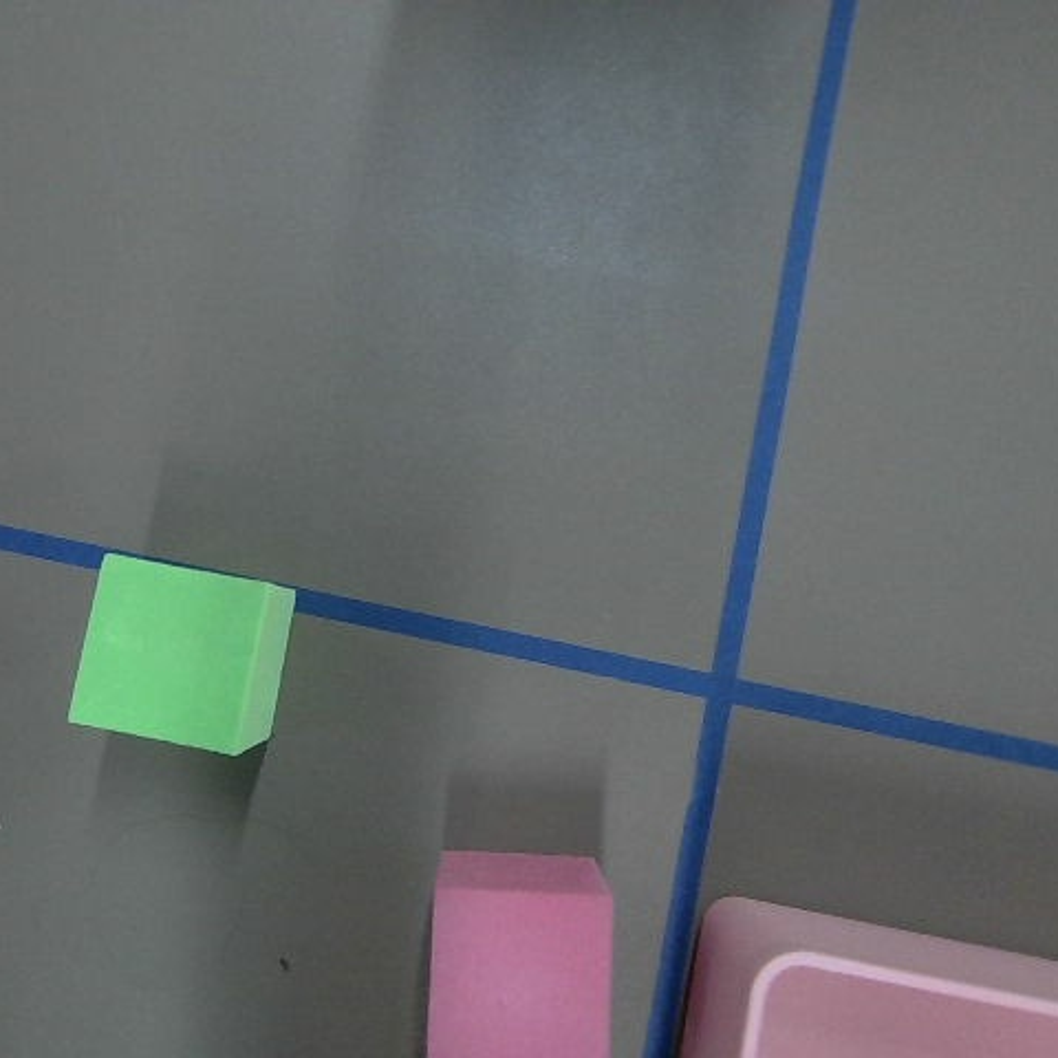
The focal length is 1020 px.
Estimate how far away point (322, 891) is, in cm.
40.2
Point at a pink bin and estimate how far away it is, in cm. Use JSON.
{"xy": [904, 1003], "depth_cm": 38.8}
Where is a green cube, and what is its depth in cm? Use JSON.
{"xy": [184, 644], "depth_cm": 35.3}
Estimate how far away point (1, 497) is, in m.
0.423
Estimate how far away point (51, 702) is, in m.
0.414
